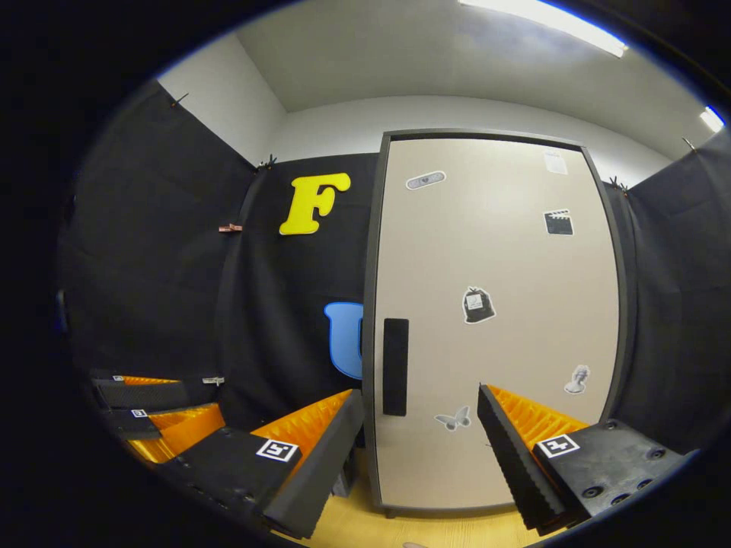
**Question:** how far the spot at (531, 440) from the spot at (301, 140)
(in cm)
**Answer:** approx. 150.3 cm

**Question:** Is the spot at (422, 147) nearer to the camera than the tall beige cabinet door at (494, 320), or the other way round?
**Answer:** the tall beige cabinet door at (494, 320)

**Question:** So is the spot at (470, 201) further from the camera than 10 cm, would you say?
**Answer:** yes

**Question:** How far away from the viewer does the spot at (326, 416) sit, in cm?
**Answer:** approx. 10.8 cm

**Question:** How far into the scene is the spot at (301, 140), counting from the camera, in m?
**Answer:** approx. 1.159 m

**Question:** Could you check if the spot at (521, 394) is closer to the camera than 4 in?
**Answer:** no

